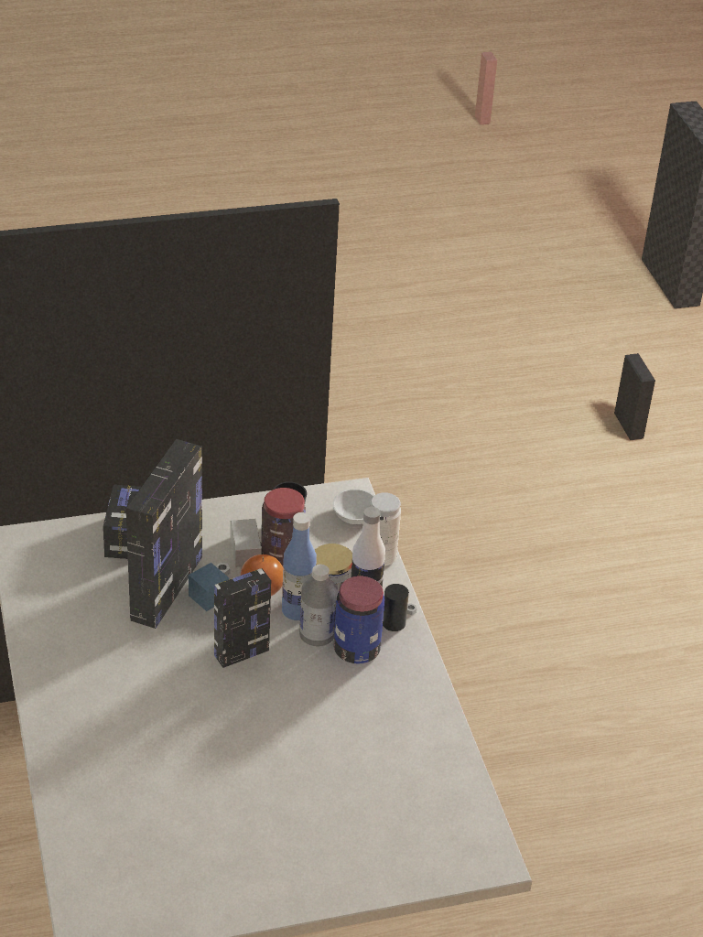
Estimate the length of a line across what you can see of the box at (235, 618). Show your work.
Physical size ≈ 10.4 cm
Endpoints: (214, 618), (269, 618)
Size in pixels = 269 - 214 = 55 px
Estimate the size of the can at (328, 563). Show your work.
Physical size ≈ 6.6 cm
Endpoints: (316, 563), (351, 563)
Size in pixels = 351 - 316 = 35 px
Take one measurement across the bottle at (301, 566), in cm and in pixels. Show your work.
Physical size ≈ 5.4 cm
Endpoints: (283, 565), (312, 567)
Size in pixels = sqrt((312 - 283)^2 + (567 - 565)^2) = 29 px
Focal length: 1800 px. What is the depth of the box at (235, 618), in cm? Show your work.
Depth = focal length * physical size / size in pixels = 1800 * 10.4 / 55 = 340.4 cm
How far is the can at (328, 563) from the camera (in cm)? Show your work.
Depth = focal length * physical size / size in pixels = 1800 * 6.6 / 35 = 339.4 cm
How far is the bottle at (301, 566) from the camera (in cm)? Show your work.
Depth = focal length * physical size / size in pixels = 1800 * 5.4 / 29 = 335.2 cm
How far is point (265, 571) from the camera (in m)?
3.362
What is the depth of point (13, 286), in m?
3.607
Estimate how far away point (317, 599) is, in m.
3.247
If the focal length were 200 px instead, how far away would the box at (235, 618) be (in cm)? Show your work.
Depth = focal length * physical size / size in pixels = 200 * 10.4 / 55 = 37.8 cm
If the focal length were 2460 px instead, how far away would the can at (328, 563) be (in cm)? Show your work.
Depth = focal length * physical size / size in pixels = 2460 * 6.6 / 35 = 463.9 cm
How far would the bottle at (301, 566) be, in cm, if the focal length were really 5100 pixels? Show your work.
Depth = focal length * physical size / size in pixels = 5100 * 5.4 / 29 = 949.7 cm
